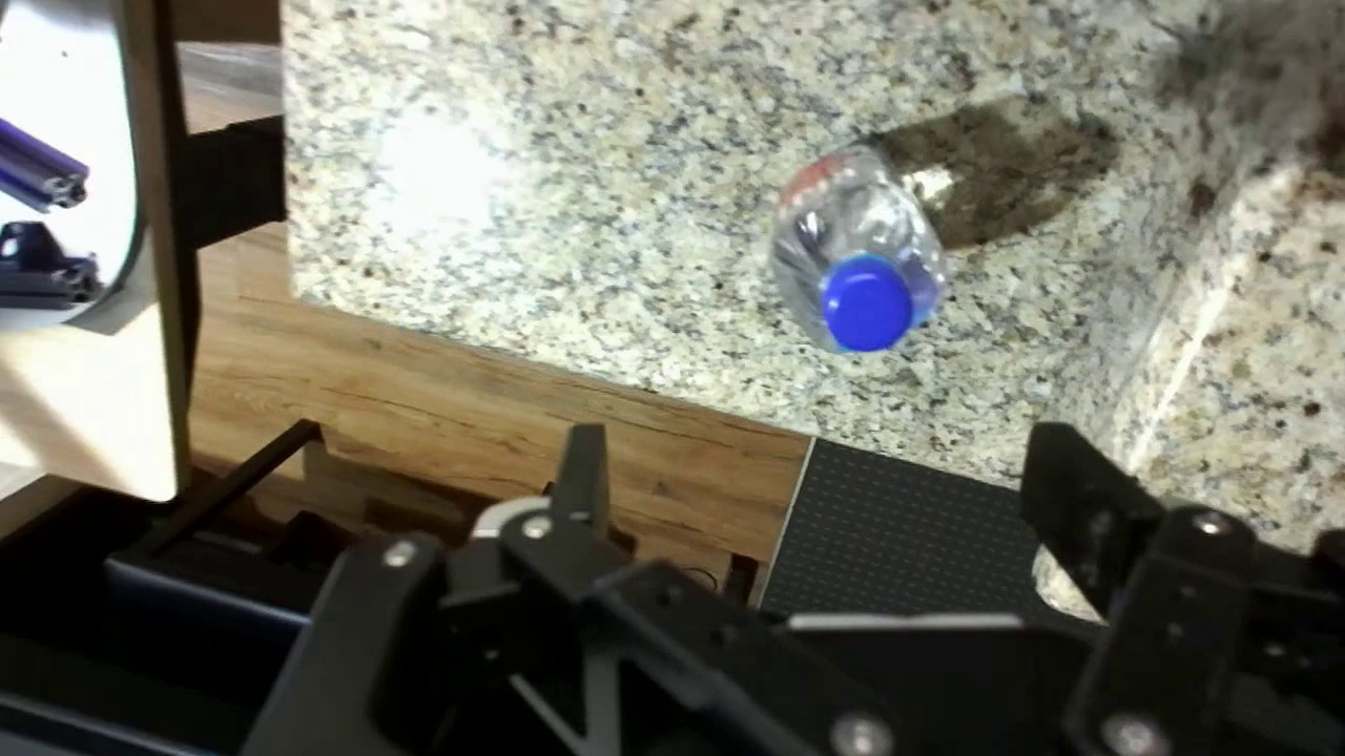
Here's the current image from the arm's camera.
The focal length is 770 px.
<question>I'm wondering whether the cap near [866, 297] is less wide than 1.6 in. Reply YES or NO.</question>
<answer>YES.</answer>
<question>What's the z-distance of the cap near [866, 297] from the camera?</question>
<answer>261 mm.</answer>
